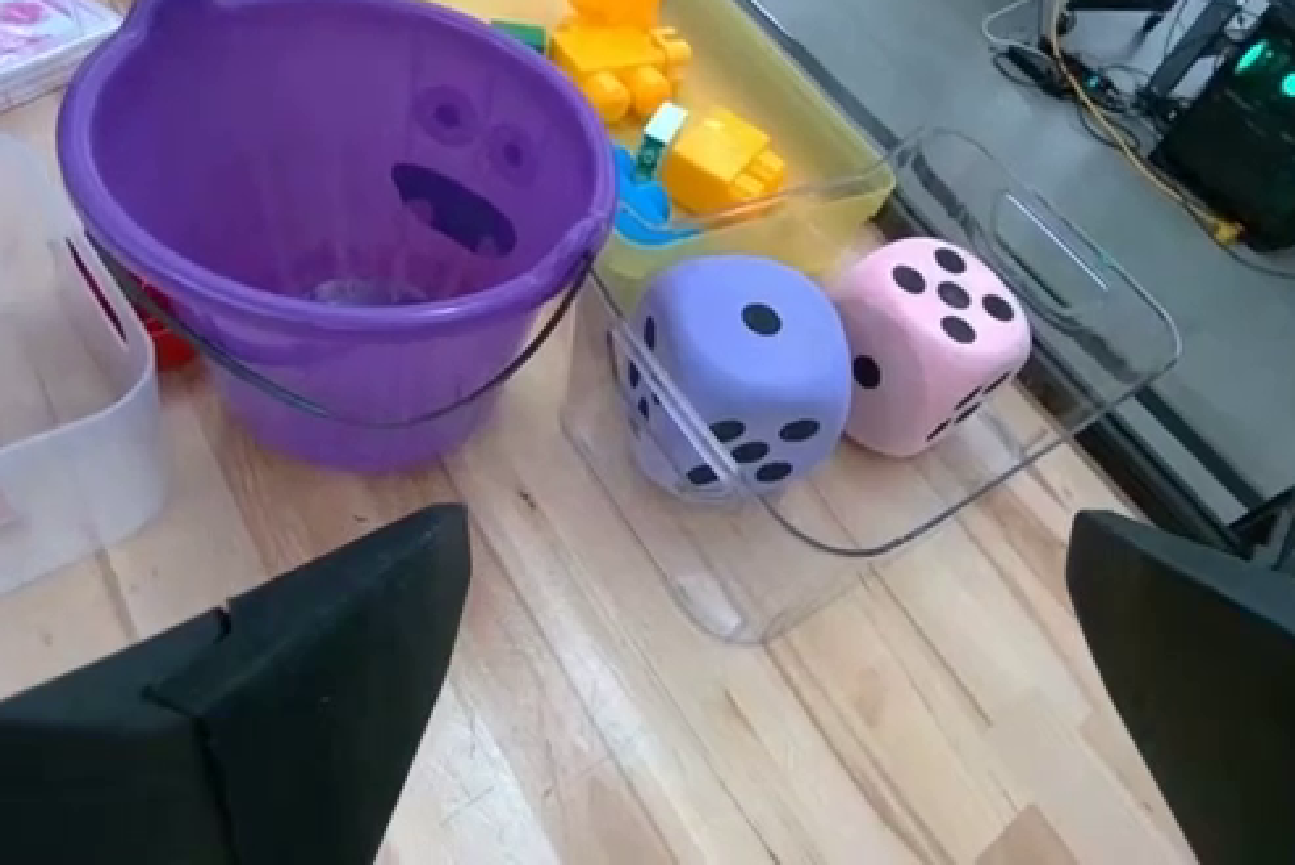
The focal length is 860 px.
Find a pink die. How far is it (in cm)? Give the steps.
Position in the image: (936, 337)
Opposite edges: (922, 238), (944, 437)
Apparent size = sqrt((944 - 922)**2 + (437 - 238)**2) = 200 px
Real size ~ 9.7 cm
Distance = focal length * real size / apparent size = 860 * 9.7 / 200 = 41.7 cm
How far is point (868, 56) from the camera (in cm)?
255.7
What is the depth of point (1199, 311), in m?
2.23
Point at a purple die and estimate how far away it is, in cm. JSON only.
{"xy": [734, 369], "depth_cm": 33.0}
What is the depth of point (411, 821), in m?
0.28
